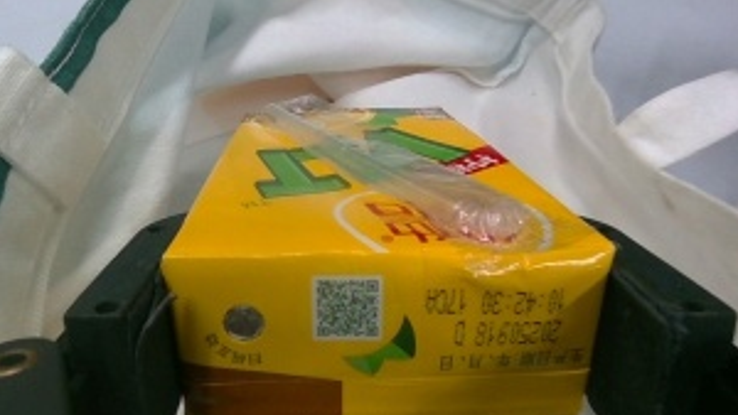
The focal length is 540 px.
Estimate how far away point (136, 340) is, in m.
0.064
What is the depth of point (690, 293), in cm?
6.5
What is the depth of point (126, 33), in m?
0.160
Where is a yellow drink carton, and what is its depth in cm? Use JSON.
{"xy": [384, 342], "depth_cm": 7.1}
